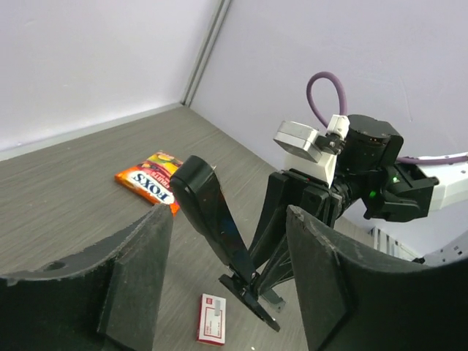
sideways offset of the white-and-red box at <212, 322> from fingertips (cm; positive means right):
-3
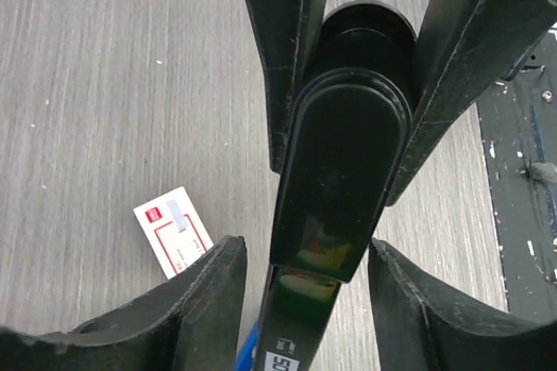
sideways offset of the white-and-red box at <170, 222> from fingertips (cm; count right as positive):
-10
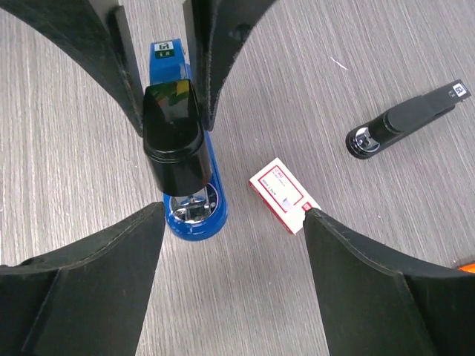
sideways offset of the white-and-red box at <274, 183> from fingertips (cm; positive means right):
+4
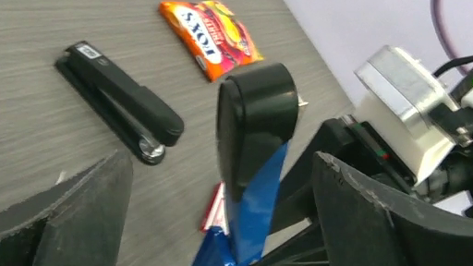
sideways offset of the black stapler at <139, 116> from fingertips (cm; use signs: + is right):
-9
